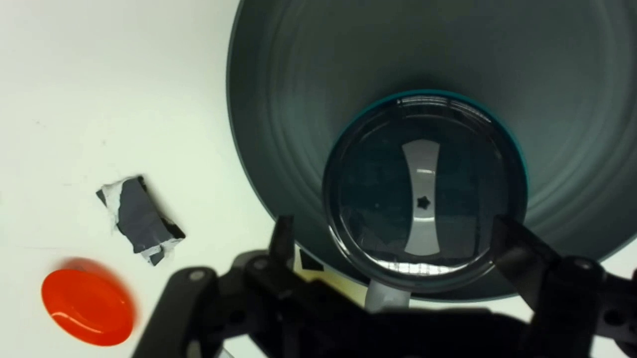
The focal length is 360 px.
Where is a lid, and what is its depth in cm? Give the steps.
Position in the image: (425, 175)
Opposite edges: (366, 274), (479, 107)
Size in pixels = sqrt((479 - 366)**2 + (274 - 107)**2) = 202 px
Real size ~ 11.3 cm
Distance from the camera = focal length * real size / size in pixels = 360 * 11.3 / 202 = 20.1 cm
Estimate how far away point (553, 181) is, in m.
0.228
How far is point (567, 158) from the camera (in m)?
0.222
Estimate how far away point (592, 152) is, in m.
0.216
